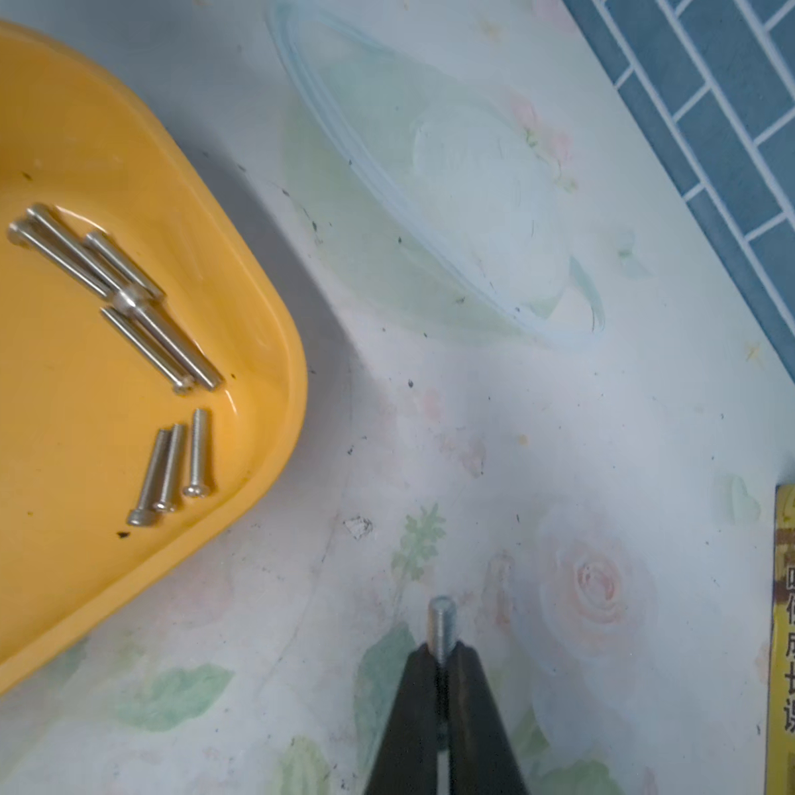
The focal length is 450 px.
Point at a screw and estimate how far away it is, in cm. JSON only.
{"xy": [202, 437], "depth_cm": 18.8}
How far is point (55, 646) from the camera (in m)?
0.111
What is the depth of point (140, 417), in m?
0.182
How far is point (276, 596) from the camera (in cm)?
18.7
